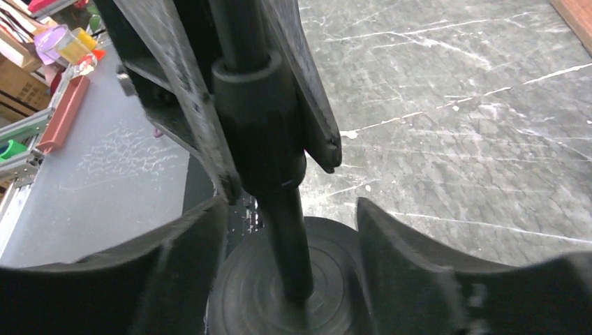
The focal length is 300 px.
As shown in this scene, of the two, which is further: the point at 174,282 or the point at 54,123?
the point at 54,123

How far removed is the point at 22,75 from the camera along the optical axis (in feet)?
6.889

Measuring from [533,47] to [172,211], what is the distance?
0.513 metres

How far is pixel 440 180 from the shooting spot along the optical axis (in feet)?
1.060

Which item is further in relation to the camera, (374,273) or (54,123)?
(54,123)

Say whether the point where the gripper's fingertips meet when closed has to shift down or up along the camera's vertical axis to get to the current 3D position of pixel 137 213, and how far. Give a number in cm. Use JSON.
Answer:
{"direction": "down", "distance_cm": 5.3}

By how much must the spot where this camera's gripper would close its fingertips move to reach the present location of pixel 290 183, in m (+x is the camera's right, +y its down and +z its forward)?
(0.002, -0.014, -0.058)

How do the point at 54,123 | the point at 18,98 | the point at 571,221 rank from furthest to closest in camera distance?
1. the point at 18,98
2. the point at 54,123
3. the point at 571,221

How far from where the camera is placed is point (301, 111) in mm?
82

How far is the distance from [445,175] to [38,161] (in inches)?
30.09

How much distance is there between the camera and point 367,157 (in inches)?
14.49

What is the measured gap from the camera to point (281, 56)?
0.075 meters

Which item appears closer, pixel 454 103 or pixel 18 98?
pixel 454 103

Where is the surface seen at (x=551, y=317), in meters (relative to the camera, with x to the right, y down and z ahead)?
(0.030, 0.018, 0.036)

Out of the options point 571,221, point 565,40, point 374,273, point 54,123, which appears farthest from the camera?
point 54,123

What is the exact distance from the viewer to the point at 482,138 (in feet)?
1.080

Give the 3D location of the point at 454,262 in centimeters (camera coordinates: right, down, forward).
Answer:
(3.5, 2.2, 6.9)

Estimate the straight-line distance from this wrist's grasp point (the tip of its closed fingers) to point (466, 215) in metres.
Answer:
0.227

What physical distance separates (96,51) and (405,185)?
850mm

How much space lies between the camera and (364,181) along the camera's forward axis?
1.158ft

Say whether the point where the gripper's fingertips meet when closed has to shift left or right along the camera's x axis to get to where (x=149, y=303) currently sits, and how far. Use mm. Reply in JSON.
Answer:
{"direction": "left", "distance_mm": 32}

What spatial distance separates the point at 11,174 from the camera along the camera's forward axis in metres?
0.632

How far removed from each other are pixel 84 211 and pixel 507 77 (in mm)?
650

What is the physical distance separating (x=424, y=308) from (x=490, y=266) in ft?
0.056

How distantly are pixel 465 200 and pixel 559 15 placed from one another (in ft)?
0.904

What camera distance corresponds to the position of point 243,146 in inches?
3.12

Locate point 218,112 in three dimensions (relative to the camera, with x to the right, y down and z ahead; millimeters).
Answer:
(-21, -14, 76)
